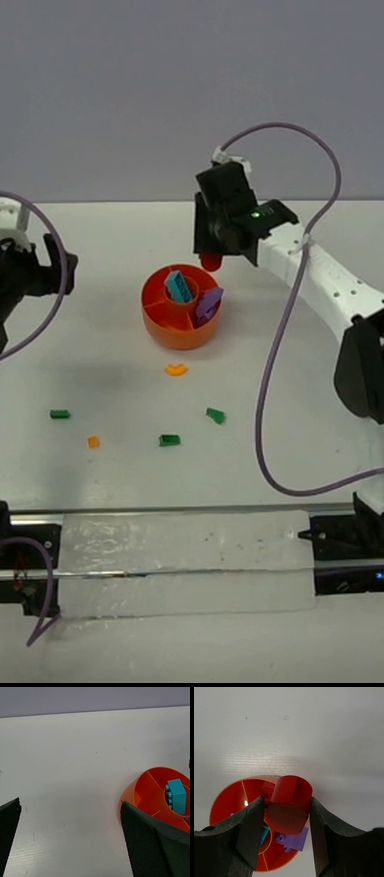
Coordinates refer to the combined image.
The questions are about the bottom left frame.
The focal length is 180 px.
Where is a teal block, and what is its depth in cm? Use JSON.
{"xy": [178, 795], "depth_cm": 27.6}
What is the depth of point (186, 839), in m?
0.072
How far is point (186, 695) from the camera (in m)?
0.572
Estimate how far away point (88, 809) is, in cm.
39.4
